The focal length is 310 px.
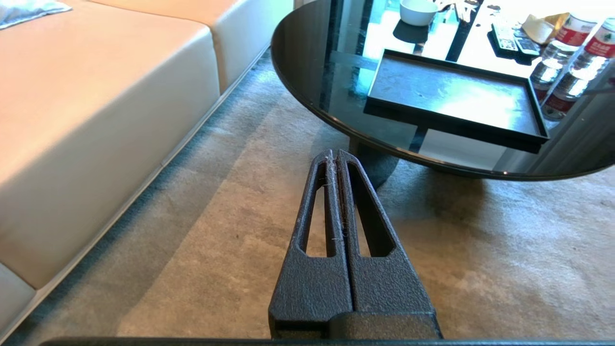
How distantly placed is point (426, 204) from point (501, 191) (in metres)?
0.303

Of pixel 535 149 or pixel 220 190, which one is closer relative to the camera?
pixel 535 149

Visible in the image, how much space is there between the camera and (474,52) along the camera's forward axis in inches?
34.49

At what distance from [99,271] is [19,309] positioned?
23.8 cm

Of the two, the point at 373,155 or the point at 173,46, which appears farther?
the point at 373,155

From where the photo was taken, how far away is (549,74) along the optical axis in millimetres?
815

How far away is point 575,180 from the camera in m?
1.168

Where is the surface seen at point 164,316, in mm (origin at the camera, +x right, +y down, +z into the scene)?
(-353, 339, 767)

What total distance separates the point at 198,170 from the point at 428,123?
79.9 cm

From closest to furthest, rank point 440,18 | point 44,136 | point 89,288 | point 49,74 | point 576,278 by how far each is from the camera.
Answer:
point 44,136
point 49,74
point 89,288
point 576,278
point 440,18

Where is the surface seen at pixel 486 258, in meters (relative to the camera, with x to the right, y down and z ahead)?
(0.533, 0.237, 0.929)

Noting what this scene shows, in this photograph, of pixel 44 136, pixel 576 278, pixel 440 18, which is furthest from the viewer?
pixel 440 18

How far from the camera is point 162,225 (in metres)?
0.944

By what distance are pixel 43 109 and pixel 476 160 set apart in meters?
0.821

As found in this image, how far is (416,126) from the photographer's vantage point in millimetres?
616

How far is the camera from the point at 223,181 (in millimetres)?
1080

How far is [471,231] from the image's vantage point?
3.253 feet

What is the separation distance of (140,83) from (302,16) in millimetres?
514

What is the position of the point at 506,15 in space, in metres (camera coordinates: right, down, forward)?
(0.697, -0.574, 1.086)

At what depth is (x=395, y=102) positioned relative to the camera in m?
0.644

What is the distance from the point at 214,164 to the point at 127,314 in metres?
0.543

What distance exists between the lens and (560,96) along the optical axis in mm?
736

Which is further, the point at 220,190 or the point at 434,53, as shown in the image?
the point at 220,190
